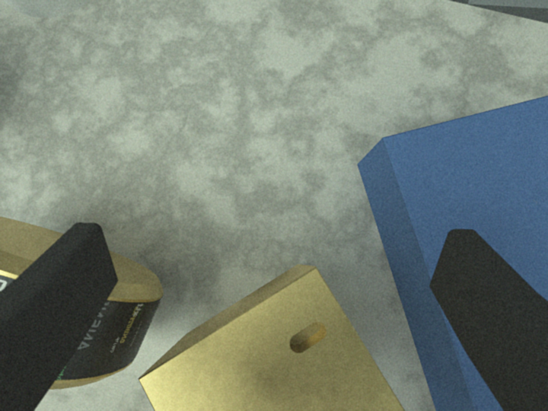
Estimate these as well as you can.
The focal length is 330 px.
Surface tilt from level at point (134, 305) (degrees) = 70
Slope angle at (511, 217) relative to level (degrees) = 0
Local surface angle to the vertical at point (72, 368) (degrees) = 40
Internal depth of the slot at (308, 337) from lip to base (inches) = 0.4
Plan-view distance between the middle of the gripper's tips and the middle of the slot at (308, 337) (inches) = 1.1
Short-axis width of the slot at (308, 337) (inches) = 0.2
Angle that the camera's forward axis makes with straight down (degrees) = 10
